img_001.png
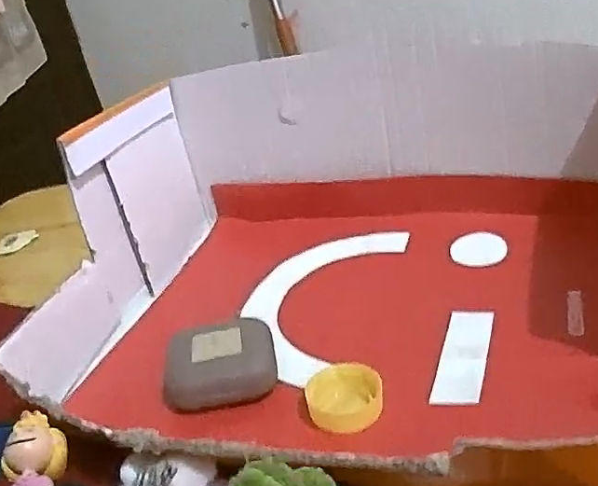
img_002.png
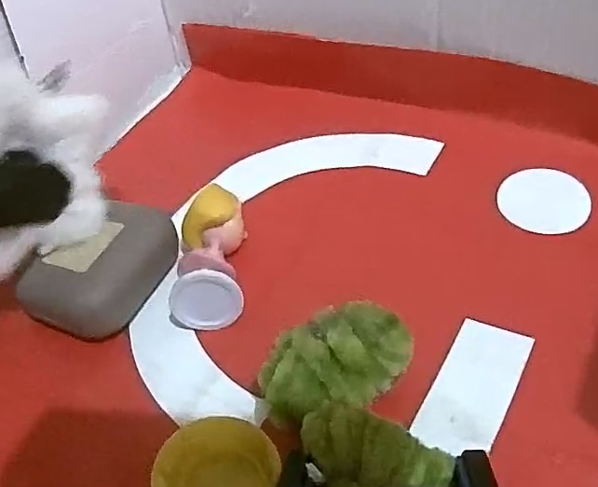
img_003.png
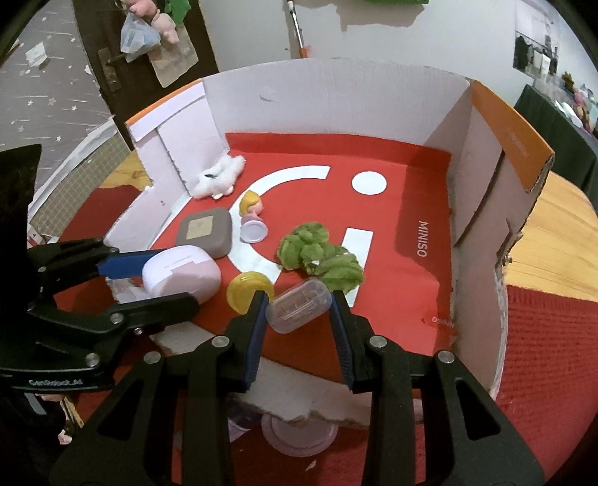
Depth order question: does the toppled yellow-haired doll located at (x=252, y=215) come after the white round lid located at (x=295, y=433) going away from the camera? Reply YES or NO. YES
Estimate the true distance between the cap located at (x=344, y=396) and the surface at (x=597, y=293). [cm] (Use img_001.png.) 13.8
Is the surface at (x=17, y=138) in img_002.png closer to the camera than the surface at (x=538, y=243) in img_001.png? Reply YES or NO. YES
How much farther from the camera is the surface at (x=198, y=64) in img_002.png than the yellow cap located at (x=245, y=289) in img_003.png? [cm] 10.7
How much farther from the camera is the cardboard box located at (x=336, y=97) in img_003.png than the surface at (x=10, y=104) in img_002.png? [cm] 3.7
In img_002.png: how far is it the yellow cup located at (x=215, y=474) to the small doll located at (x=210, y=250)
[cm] 6.6
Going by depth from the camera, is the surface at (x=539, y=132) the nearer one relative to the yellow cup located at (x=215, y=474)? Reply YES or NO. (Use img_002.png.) NO
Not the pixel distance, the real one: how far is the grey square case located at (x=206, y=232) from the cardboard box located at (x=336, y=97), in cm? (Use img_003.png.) 16.6
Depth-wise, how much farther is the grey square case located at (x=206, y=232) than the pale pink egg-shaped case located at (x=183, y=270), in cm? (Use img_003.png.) 4.5
